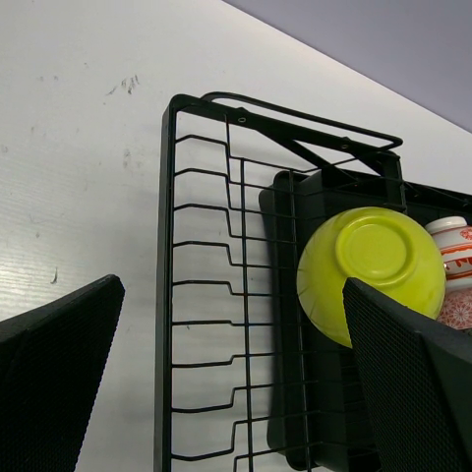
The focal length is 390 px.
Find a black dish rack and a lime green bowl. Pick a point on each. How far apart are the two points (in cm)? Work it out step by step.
Black dish rack: pixel (270, 204), depth ≈ 43.3 cm
Lime green bowl: pixel (373, 245), depth ≈ 25.9 cm
Gap in the image plane ≈ 7.2 cm
Depth gap = 43.3 - 25.9 = 17.4 cm
Total distance = √(gap in the image plane² + depth gap²) = √(7.2² + 17.4²) = 18.8 cm
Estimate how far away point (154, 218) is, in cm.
38.9
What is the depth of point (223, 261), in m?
0.415
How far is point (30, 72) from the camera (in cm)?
36.1
